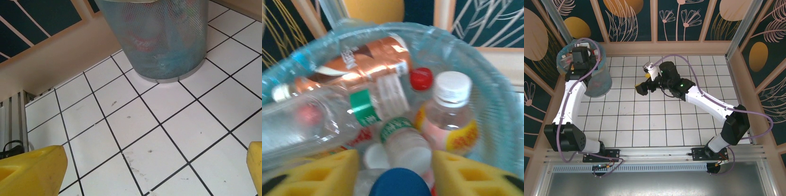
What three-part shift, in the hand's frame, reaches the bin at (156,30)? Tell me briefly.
Should be 0.006m to the right, 0.010m up and 0.270m forward.
